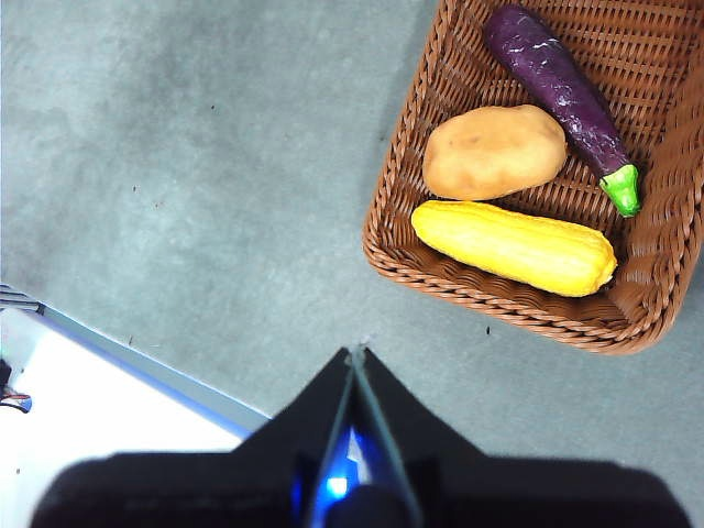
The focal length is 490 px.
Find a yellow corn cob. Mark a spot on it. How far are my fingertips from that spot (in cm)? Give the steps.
Where the fingertips would meet: pixel (360, 358), depth ≈ 13.4 cm
Yellow corn cob: pixel (561, 257), depth ≈ 30.5 cm
Forward = object depth − fingertip depth = 30.5 − 13.4 = 17.1 cm
Right of the fingertips ≈ 12.3 cm
Down from the fingertips ≈ -2.9 cm
Distance = √(forward² + right² + down²) = √(17.1² + 12.3² + (-2.9)²) = 21.3 cm
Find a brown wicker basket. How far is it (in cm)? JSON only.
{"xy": [639, 48], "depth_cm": 34.5}
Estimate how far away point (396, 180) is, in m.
0.346
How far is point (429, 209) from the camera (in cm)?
34.8
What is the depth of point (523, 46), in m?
0.330
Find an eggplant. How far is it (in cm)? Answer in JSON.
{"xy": [521, 43], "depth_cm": 33.0}
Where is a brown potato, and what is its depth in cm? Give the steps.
Location: (490, 153)
Edges: (424, 170), (562, 131)
Apparent span = √((562 − 424)² + (170 − 131)²) = 143 px
True span ≈ 8.9 cm
Distance = focal length × true span ÷ apparent span = 490 × 8.9 ÷ 143 = 30.5 cm
